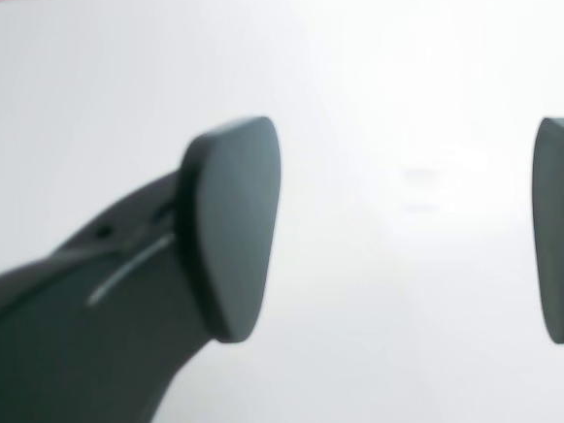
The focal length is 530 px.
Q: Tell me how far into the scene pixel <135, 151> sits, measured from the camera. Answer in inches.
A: 10.7 in
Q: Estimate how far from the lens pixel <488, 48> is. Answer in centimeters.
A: 24.1 cm
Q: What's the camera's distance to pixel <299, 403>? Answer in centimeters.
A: 19.5 cm
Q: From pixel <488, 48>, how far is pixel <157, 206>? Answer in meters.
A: 0.207 m
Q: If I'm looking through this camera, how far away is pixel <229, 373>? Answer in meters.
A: 0.209 m
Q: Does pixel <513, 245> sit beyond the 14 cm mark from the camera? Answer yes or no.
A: yes
